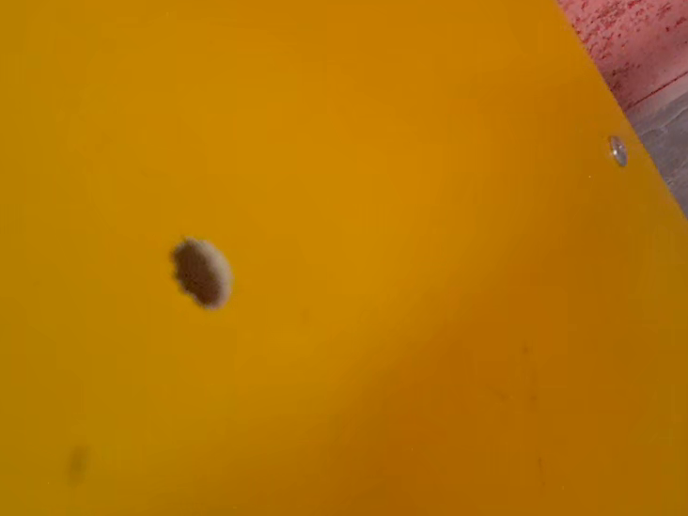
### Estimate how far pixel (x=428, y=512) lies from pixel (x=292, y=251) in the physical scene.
3.3 cm

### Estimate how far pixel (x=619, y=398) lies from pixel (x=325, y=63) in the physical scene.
9.4 cm

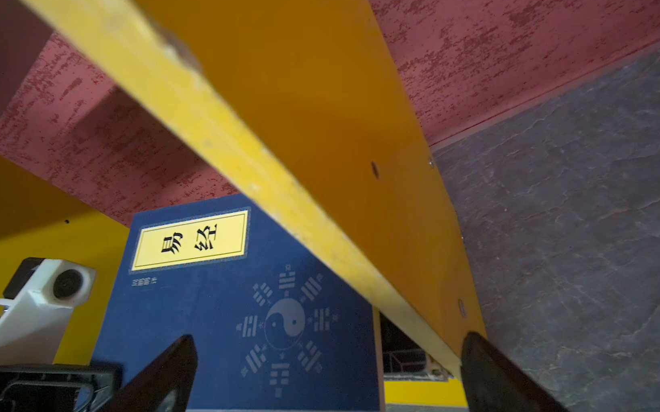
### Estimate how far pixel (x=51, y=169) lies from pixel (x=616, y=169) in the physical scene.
88.9 cm

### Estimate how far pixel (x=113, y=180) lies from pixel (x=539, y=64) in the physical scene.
77.3 cm

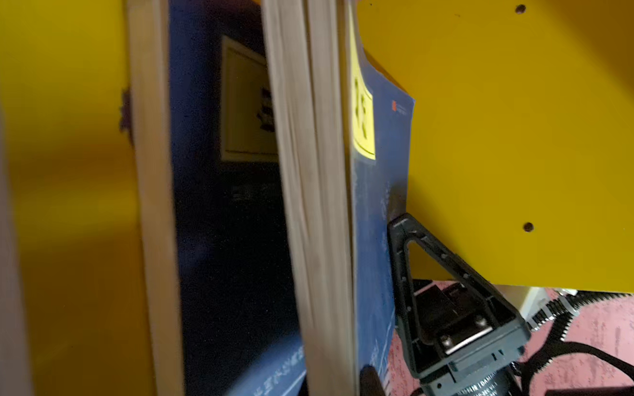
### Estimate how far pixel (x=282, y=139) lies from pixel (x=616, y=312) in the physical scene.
73.5 cm

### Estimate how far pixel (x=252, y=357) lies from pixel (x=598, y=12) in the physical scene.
24.5 cm

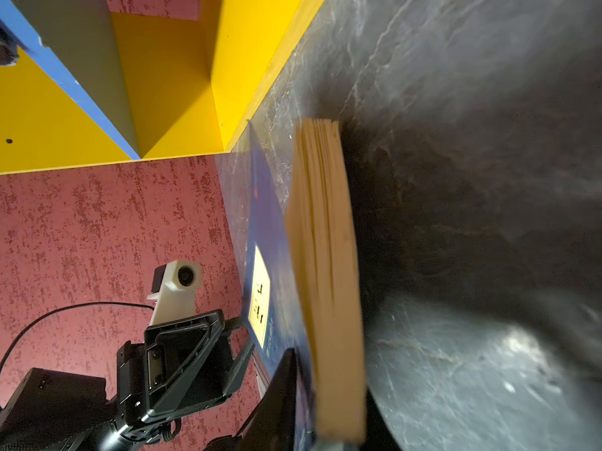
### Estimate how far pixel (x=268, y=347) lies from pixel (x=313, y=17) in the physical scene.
19.6 cm

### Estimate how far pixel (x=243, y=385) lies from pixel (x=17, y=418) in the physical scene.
56.3 cm

